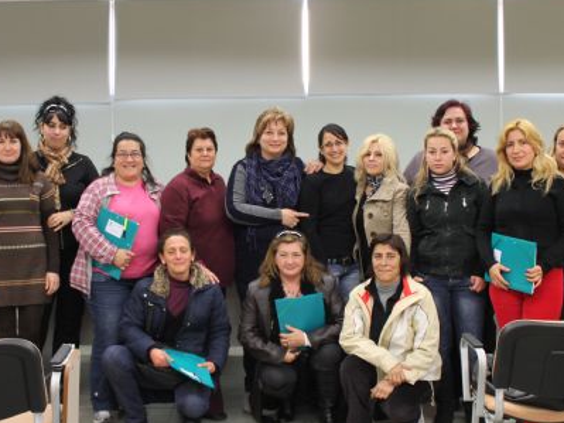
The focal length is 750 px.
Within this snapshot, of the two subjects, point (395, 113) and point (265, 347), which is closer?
point (265, 347)

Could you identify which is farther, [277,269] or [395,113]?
[395,113]

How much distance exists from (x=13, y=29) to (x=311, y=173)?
155 inches

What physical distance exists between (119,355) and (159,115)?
3.41 meters

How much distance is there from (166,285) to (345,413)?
1.14 meters

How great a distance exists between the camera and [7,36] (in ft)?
22.1

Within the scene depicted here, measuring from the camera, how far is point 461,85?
22.5 feet

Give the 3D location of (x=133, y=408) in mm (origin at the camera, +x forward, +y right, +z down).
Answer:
(3835, -765, 1012)

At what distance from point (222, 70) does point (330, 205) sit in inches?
118

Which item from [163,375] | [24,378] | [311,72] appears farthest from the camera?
[311,72]

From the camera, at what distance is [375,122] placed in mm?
6854

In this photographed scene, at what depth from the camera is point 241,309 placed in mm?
4262

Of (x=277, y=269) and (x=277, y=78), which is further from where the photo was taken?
(x=277, y=78)

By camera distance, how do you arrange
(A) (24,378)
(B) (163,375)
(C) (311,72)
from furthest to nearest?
(C) (311,72) > (B) (163,375) > (A) (24,378)

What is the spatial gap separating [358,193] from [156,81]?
3210 millimetres

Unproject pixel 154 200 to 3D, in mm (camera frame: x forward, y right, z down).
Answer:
(4126, -707, -63)

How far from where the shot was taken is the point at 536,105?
22.8 feet

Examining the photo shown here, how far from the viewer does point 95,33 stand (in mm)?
6716

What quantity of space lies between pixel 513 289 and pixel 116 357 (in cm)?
198

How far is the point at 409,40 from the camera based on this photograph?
6.77 m

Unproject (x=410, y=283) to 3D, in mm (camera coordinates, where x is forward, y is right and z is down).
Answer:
(3755, 632, 355)

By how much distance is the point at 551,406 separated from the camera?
9.90 feet

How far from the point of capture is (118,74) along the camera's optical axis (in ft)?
22.1
